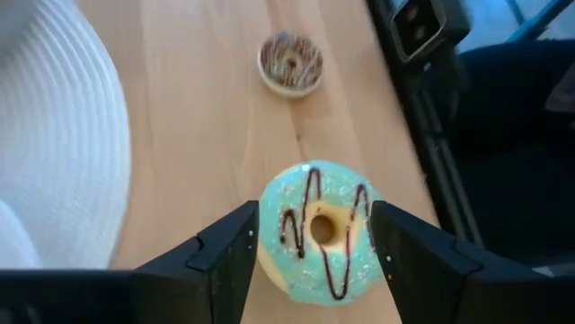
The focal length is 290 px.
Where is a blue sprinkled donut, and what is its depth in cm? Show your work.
Pixel: (320, 264)
Edges: (320, 160), (320, 304)
Size in the image = 304 - 160 = 144 px
True size ≈ 7.7 cm
Distance = focal length × true size / size in the image = 290 × 7.7 / 144 = 15.5 cm
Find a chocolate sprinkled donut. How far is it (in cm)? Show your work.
Pixel: (292, 59)
Edges: (260, 53), (321, 68)
Size in the image = √((321 - 260)² + (68 - 53)²) = 63 px
True size ≈ 4.4 cm
Distance = focal length × true size / size in the image = 290 × 4.4 / 63 = 20.3 cm
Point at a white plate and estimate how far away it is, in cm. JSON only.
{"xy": [65, 130], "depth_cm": 16.6}
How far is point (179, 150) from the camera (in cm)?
18.1
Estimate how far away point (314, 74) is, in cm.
20.6
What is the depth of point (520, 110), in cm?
48.2
